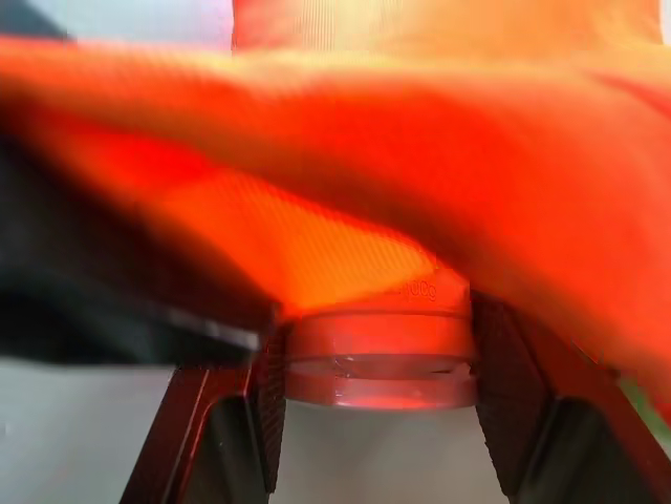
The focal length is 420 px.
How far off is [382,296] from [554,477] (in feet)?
0.124

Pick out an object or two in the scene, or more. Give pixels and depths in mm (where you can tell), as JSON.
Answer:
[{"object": "orange fabric", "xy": [419, 158]}, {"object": "white tube", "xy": [377, 362], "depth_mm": 69}]

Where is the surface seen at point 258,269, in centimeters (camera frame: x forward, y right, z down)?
(6.4, -1.1, 0.3)

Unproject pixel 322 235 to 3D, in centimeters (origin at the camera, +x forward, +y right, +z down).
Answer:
(6.2, -0.1, -0.2)

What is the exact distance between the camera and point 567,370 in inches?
2.34

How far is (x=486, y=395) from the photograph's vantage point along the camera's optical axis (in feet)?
0.249

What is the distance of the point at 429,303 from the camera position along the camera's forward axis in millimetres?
72

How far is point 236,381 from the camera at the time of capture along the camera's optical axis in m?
0.060

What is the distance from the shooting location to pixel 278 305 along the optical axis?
6.7 centimetres

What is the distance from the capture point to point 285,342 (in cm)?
7.7

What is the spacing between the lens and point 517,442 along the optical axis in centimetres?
6.6

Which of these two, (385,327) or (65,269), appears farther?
(385,327)

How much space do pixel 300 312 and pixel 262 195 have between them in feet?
0.070

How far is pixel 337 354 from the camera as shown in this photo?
69 mm

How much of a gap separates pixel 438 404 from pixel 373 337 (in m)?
0.017

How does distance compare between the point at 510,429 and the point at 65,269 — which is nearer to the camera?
the point at 65,269

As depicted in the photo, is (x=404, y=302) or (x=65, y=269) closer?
(x=65, y=269)

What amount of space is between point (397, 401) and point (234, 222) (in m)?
0.040
